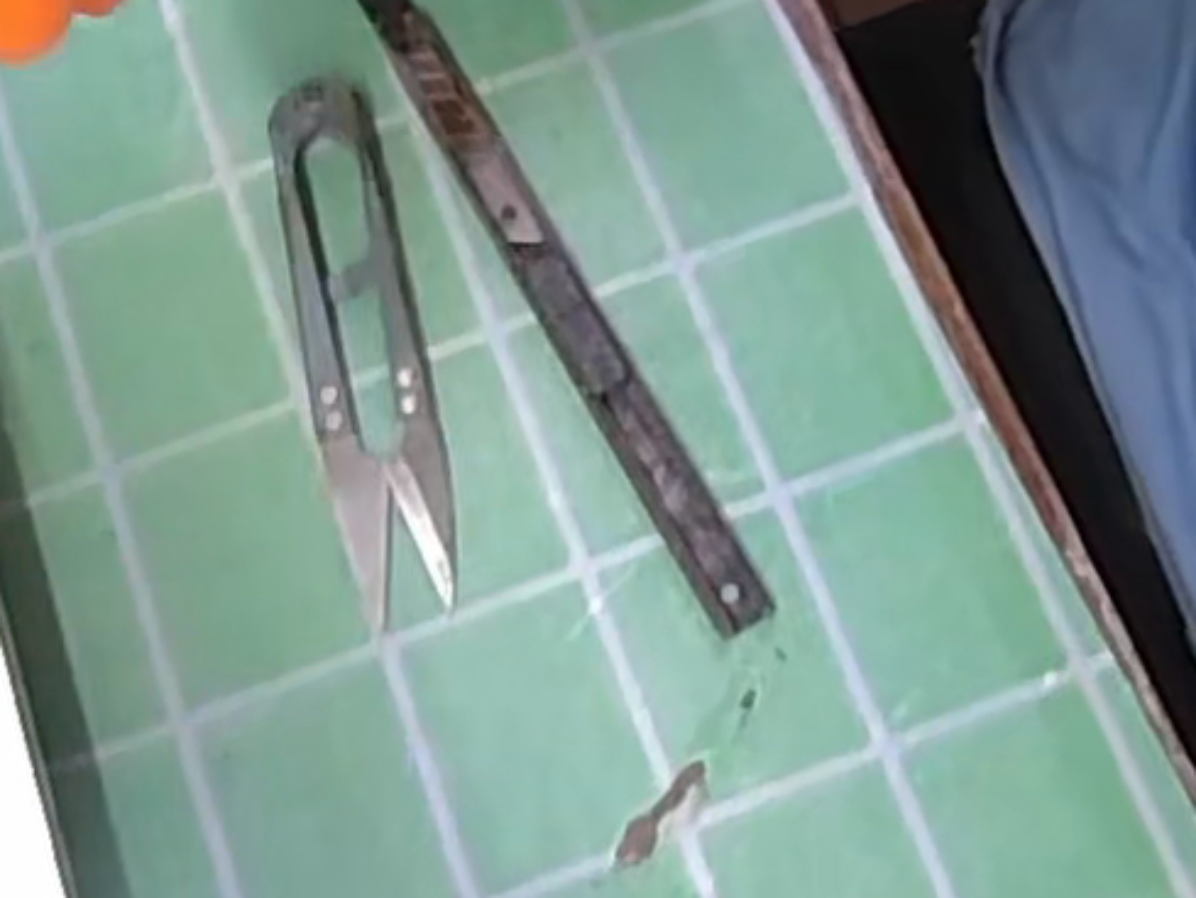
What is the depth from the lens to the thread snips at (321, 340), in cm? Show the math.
Edge pixels: (279, 96), (389, 623)
Actual size parallel to the image plane ~ 10.1 cm
Size in the image = sqrt((389 - 279)**2 + (623 - 96)**2) = 538 px
Focal length ~ 1590 px
Depth = focal length * actual size / size in the image = 1590 * 10.1 / 538 = 29.8 cm
